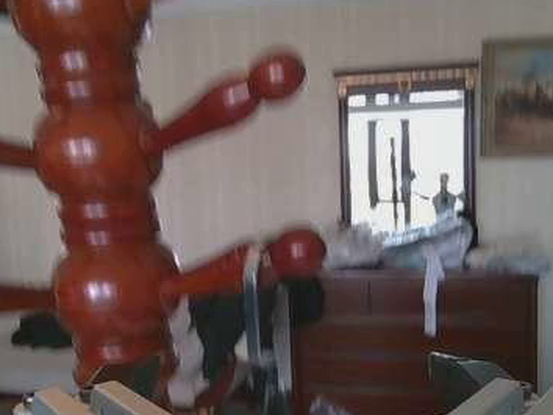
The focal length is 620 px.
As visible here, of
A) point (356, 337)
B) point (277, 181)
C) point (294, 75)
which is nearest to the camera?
point (294, 75)

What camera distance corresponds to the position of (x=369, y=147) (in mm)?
3369

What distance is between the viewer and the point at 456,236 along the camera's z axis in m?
2.948

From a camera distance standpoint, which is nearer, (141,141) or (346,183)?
(141,141)

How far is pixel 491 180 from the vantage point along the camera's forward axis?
129.96 inches

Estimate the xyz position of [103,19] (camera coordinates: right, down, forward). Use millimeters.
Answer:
(-103, -112, 368)

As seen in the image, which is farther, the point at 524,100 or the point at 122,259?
the point at 524,100

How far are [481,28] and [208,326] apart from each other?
2.074m

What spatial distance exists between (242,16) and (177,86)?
55.2 cm

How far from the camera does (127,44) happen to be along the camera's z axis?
0.386 m

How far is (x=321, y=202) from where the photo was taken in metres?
3.494

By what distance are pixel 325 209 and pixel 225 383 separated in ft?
3.758

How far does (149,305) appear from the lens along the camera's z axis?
38.7 cm

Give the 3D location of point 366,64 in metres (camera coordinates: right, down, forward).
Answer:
(0.488, -0.776, 3.387)

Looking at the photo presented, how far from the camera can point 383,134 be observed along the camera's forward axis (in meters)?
3.348

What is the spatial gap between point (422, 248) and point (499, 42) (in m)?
1.178

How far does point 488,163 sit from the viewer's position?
3.297 m

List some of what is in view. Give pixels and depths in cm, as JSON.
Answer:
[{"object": "coat stand", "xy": [96, 156], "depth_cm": 36.9}]
